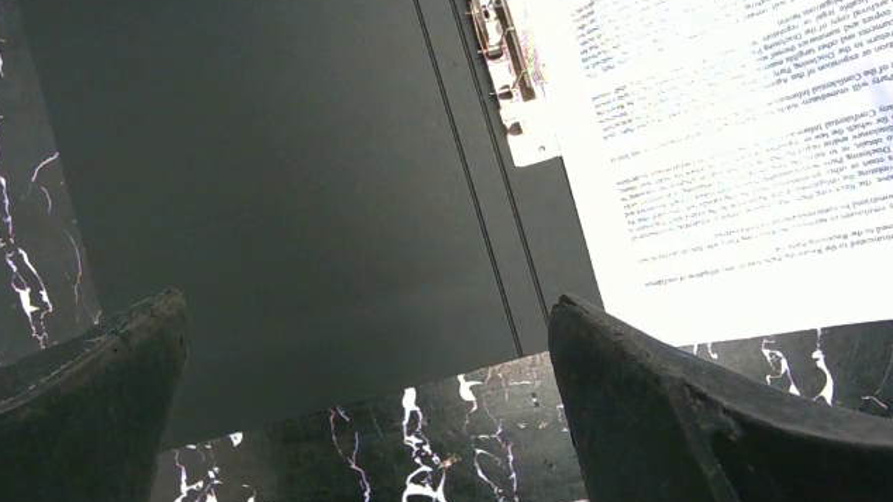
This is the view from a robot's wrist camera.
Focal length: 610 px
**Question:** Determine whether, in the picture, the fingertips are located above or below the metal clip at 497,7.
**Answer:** Below

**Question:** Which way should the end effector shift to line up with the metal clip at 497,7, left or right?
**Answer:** right

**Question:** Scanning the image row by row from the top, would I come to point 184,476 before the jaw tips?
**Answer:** No

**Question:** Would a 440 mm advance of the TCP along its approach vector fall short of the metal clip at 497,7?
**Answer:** No

